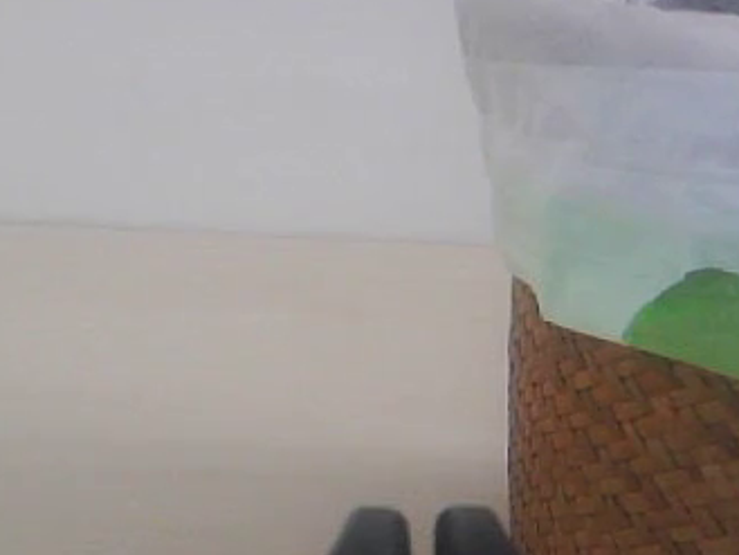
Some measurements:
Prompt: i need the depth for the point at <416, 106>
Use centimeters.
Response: 63.9 cm

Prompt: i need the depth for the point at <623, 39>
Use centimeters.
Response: 21.7 cm

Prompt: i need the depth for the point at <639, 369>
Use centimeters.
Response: 27.4 cm

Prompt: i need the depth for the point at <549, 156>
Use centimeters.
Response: 23.7 cm

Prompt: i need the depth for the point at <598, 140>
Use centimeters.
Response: 22.5 cm

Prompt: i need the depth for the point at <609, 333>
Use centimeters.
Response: 24.8 cm

